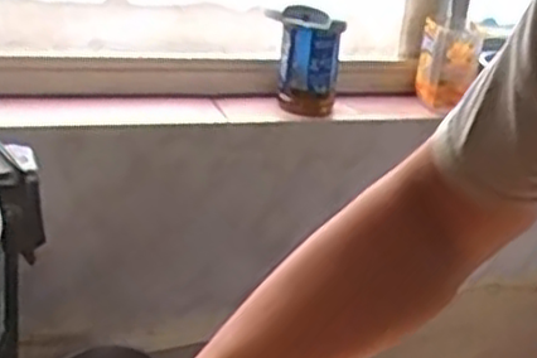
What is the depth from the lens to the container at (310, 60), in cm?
119.2
